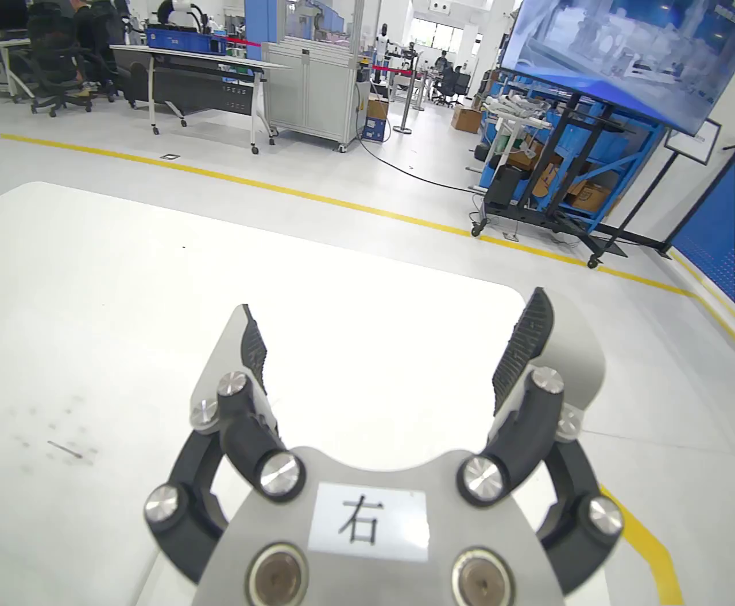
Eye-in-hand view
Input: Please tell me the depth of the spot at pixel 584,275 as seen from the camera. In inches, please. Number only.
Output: 75.9
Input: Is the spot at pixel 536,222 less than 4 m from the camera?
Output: yes
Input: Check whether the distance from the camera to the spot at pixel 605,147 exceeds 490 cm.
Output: no
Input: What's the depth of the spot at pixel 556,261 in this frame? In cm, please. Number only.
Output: 203.7
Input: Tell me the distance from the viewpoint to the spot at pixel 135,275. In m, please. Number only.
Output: 0.384
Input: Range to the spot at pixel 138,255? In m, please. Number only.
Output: 0.415
